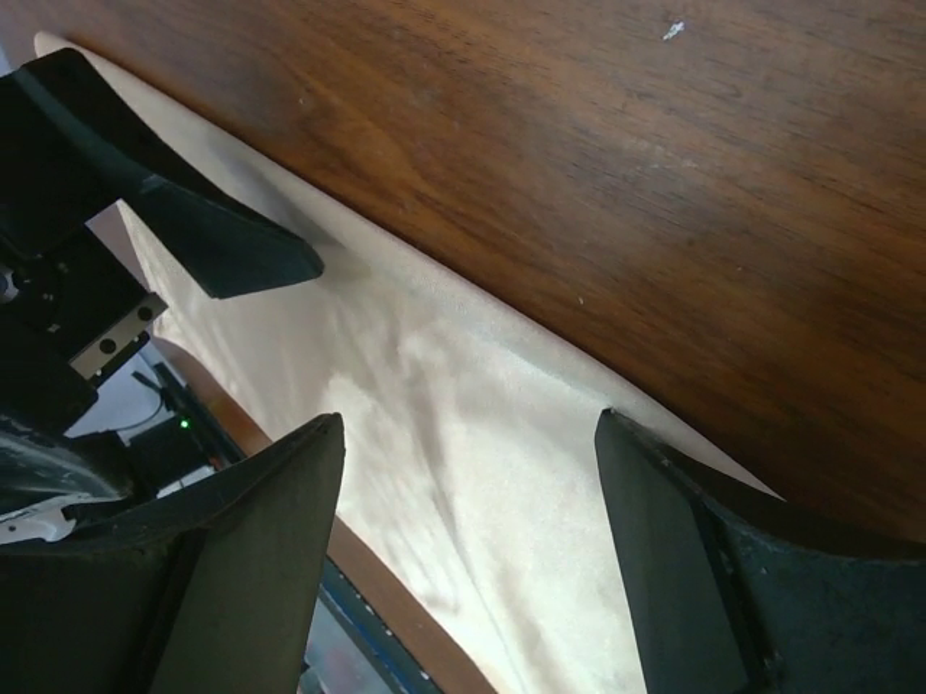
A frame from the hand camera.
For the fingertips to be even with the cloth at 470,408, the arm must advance 3.2 centimeters.
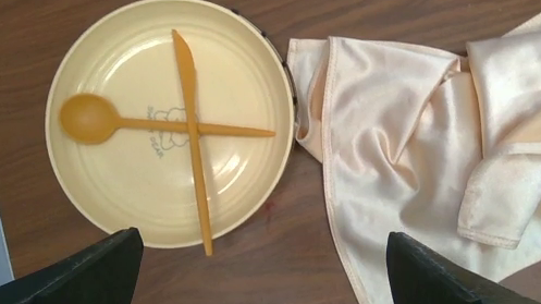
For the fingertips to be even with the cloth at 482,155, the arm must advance 14.0 centimeters.
